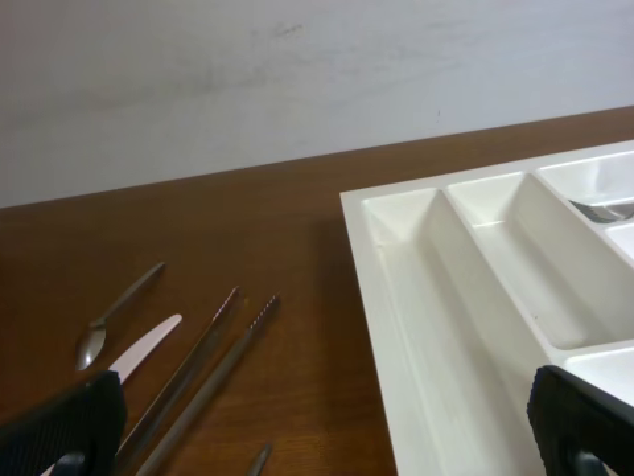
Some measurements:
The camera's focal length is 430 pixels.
Estimate the camera's range to the spot at (410, 132). 60 cm
i need the depth for the spot at (564, 23) 53 cm
What distance is the spot at (53, 372) from the camera at? 35 cm
The spot at (164, 83) and the spot at (233, 345): which one is nearer to the camera? The spot at (233, 345)
Order the spot at (35, 135) and the spot at (576, 192) by distance to the camera: which is closest? The spot at (576, 192)
Judging from the image, how far is the spot at (35, 135) from the spot at (164, 83)? 20 cm
